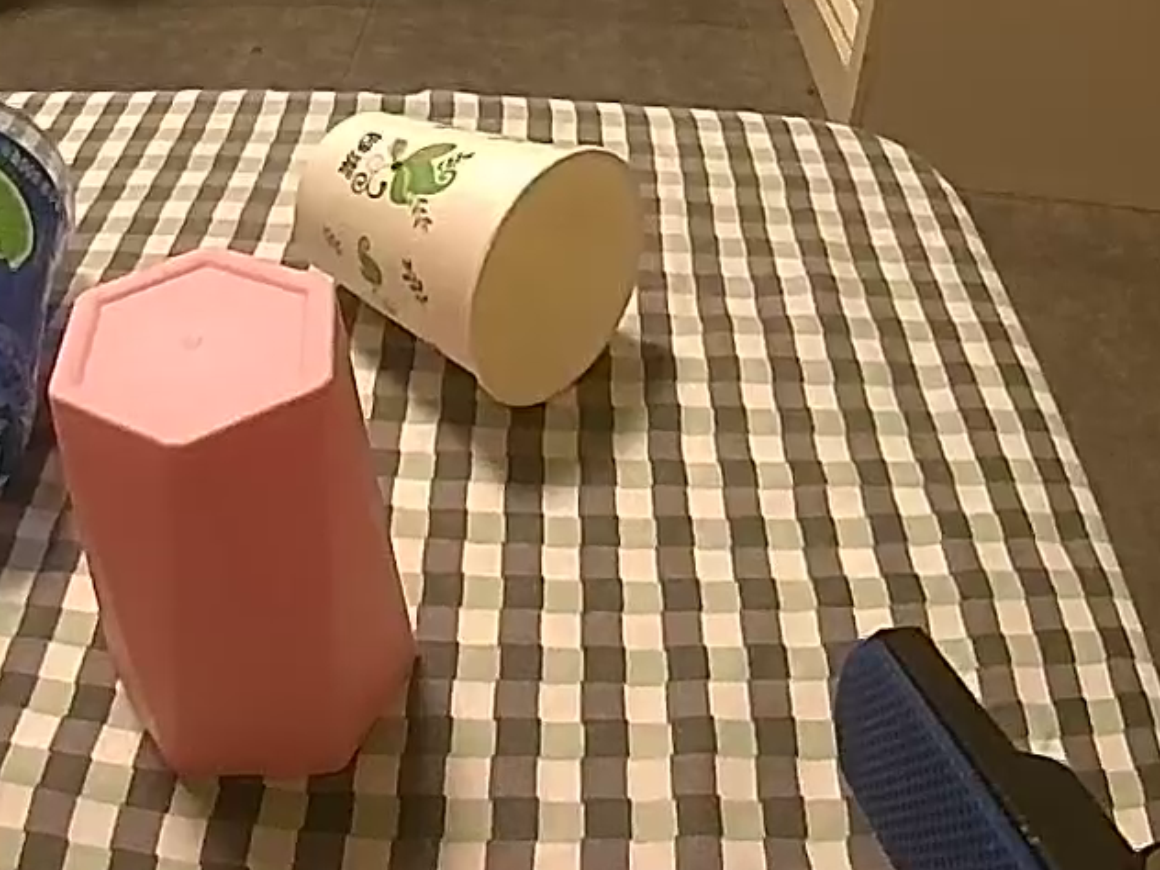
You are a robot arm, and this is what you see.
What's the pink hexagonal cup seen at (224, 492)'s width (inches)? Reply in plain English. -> To grasp the pink hexagonal cup seen at (224, 492), the gripper must open about 2.2 in.
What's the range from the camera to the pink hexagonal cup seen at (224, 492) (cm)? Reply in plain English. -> From the lens, the pink hexagonal cup seen at (224, 492) is about 18.0 cm away.
